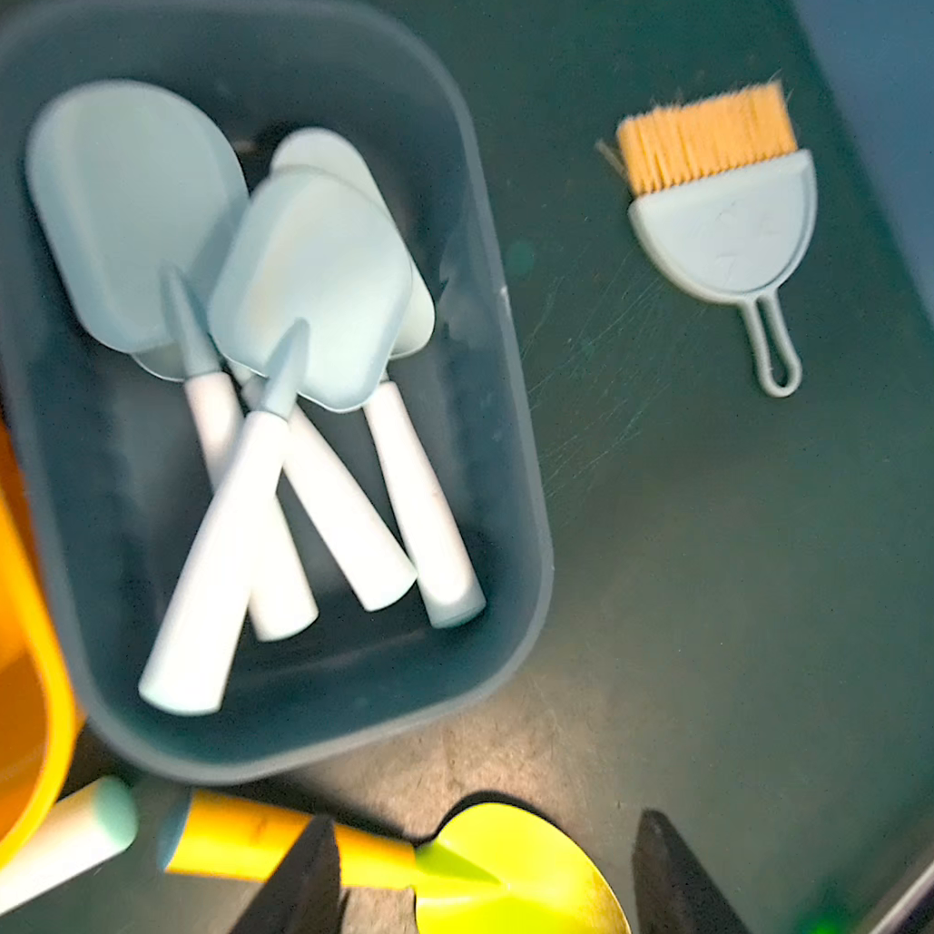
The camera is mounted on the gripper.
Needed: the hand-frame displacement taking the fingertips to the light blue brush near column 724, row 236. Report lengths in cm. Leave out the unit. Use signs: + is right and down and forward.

[12.7, -4.2, 28.0]

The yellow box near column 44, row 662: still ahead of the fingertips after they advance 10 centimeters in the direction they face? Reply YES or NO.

NO

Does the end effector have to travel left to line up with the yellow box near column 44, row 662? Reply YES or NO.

YES

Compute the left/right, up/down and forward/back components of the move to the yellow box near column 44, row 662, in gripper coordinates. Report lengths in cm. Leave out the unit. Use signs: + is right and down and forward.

[-12.7, 3.8, 7.0]

